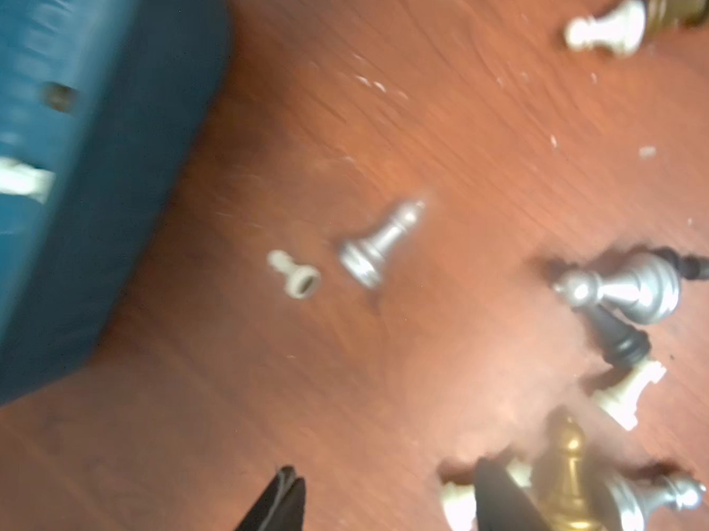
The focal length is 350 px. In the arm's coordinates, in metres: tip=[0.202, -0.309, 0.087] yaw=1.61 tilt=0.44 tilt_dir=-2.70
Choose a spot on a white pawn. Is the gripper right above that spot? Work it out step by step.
White pawn: pixel (613, 32)
Spot straight below the gripper: (424, 367)
Offset right in the picture ≈ 0.075 m
Offset up in the picture ≈ 0.132 m
Picture right, in the arm's axes = (cos(yaw), sin(yaw)) = (cos(1.61), sin(1.61)) = (-0.039, 0.999)
Picture up, in the arm's axes = (-sin(yaw), cos(yaw)) = (-0.999, -0.039)
Move = offset right · picture right + offset up · picture up = 0.075 · (-0.039, 0.999) + 0.132 · (-0.999, -0.039) = (-0.135, 0.070) m
Goal = tip + move = (0.202, -0.309) + (-0.135, 0.070) = (0.067, -0.239) m
Distance to move = √((-0.135)² + 0.070²) = 0.152 m
Lined up (within 0.02 m)? 0.152 ≥ 0.02, so no
